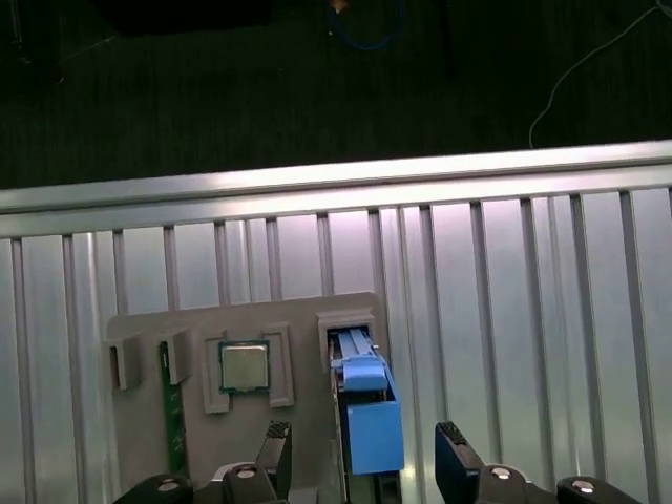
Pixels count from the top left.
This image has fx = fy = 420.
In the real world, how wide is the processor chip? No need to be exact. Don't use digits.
Three centimetres
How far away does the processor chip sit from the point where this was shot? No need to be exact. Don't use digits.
Twenty-nine centimetres
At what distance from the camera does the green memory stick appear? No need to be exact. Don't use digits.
Twenty-nine centimetres
